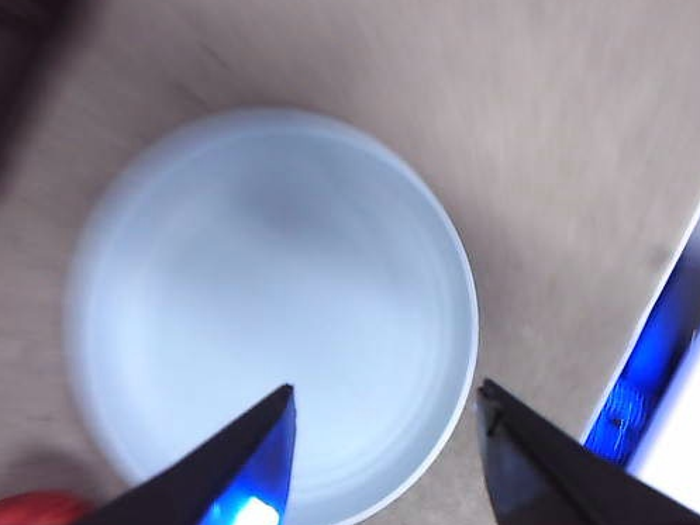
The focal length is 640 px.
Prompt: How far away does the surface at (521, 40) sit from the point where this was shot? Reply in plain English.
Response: Its depth is about 11.6 inches.

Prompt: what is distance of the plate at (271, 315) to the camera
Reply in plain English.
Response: The camera is 12.6 inches from the plate at (271, 315).

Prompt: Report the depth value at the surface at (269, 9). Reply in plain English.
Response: That's 12.9 inches.

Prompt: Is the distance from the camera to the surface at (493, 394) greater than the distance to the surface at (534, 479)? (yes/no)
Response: yes

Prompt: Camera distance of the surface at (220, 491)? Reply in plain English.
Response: About 3.5 inches from the camera.

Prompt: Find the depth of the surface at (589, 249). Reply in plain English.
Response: That's 11.2 inches.

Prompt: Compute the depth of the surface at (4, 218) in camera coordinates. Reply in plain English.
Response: I'd say 14.3 inches.

